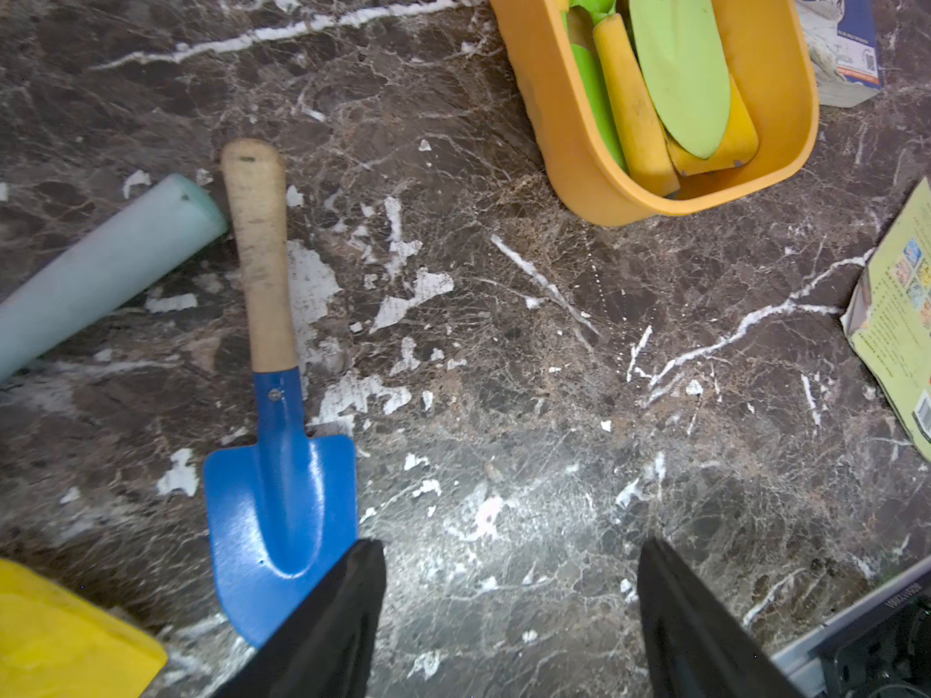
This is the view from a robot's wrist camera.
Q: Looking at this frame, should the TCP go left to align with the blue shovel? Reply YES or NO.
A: YES
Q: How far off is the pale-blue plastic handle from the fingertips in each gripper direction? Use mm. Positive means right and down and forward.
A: (-157, -32, +79)
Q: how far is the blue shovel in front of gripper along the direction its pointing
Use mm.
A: 83
